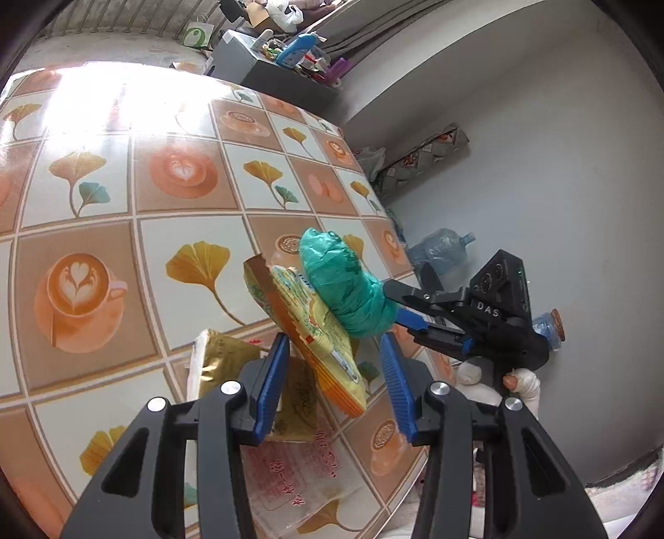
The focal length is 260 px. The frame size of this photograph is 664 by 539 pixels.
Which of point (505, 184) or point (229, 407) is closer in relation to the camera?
point (229, 407)

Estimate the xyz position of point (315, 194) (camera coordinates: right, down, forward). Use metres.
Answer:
(-0.021, -0.106, 0.312)

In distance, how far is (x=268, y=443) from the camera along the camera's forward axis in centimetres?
13.8

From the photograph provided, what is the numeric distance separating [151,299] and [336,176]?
32.6cm

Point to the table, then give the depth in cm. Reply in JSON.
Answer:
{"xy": [145, 199], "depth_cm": 14.9}

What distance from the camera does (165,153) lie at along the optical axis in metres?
0.175

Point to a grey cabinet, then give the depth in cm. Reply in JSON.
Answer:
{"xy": [270, 79], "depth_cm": 75.5}

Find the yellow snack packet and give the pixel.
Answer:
(320, 332)

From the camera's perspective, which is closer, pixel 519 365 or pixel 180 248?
pixel 180 248

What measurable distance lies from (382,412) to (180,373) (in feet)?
0.619

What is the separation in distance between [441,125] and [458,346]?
68.77 inches

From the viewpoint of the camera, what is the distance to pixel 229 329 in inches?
6.37

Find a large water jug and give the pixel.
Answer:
(440, 253)

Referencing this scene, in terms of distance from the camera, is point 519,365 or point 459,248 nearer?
point 519,365

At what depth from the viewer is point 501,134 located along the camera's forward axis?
1.193 meters

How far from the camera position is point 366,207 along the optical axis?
397 millimetres

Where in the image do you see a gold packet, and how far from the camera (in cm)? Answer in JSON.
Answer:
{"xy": [220, 365], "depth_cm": 11.1}

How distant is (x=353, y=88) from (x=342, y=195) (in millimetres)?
1188

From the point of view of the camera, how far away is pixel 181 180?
0.179 meters

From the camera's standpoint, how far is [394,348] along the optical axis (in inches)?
4.24

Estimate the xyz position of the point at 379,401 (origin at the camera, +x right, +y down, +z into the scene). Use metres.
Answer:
(0.047, 0.122, 0.229)

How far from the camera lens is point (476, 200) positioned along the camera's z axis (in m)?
1.425
